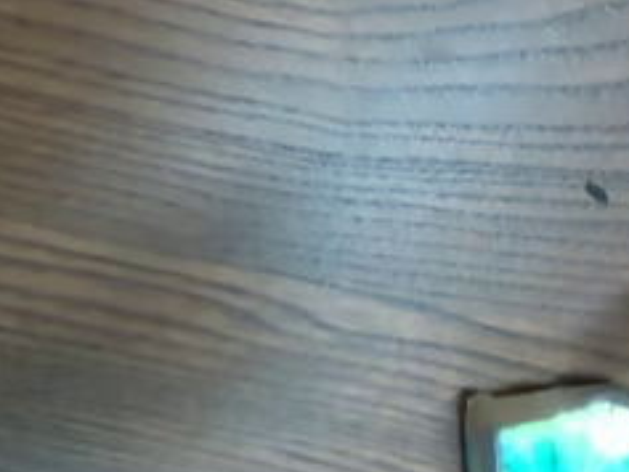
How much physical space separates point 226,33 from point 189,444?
0.129m

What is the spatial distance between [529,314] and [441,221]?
42mm

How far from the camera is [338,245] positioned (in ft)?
0.895

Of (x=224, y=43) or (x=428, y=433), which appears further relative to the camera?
(x=428, y=433)

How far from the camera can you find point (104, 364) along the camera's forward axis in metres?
0.265

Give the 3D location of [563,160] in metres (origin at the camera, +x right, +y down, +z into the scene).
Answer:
(0.076, -0.023, 0.281)

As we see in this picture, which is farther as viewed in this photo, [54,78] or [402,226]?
[402,226]

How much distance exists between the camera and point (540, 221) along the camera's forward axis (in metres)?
0.282

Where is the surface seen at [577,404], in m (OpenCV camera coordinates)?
(0.077, 0.050, 0.267)

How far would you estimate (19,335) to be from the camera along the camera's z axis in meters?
0.260

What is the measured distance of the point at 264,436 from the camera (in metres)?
0.276

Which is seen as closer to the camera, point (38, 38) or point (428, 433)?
point (38, 38)

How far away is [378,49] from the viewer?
268 mm

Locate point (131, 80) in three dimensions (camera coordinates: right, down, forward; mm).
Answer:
(-56, -47, 257)

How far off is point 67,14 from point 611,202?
0.585ft

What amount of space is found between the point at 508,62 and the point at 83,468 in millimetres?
184

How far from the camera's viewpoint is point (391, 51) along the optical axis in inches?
10.59

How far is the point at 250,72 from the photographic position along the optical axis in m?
0.263

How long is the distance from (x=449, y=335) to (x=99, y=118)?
5.10 inches

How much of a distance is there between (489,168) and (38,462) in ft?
0.558

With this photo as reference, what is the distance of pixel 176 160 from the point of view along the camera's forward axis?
262mm
